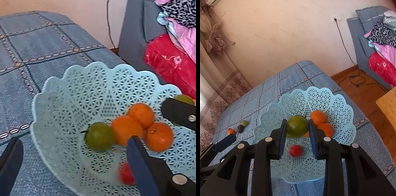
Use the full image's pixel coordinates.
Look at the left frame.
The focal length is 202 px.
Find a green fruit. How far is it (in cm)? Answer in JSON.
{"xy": [99, 136], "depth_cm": 21.6}
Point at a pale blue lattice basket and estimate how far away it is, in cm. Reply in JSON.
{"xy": [76, 94], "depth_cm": 27.4}
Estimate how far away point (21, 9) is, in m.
1.157
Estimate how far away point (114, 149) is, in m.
0.236
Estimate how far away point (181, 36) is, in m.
1.199
